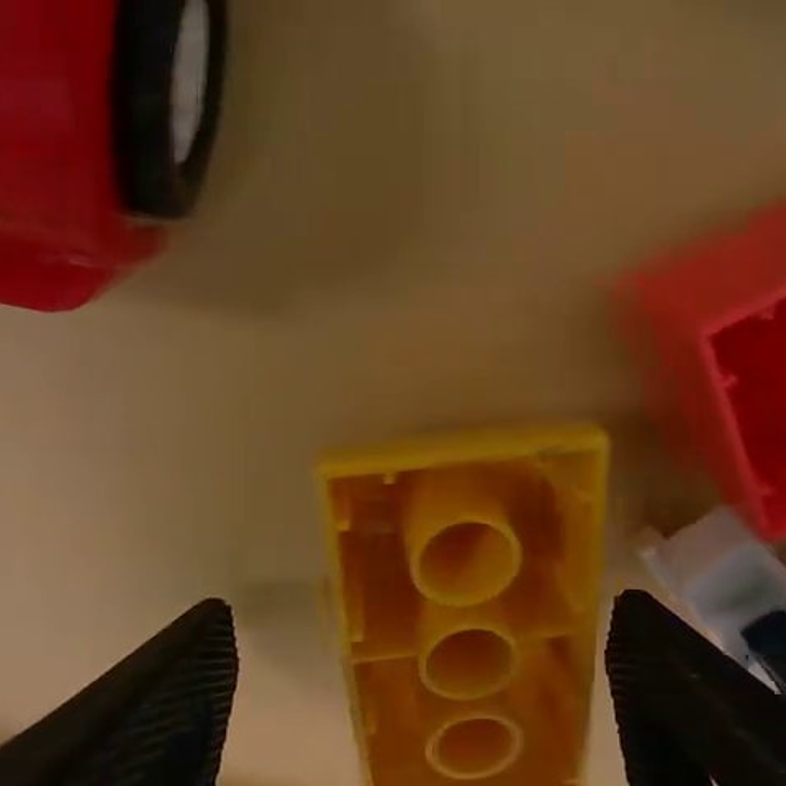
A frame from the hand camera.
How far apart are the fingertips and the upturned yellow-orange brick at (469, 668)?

1.2 cm.

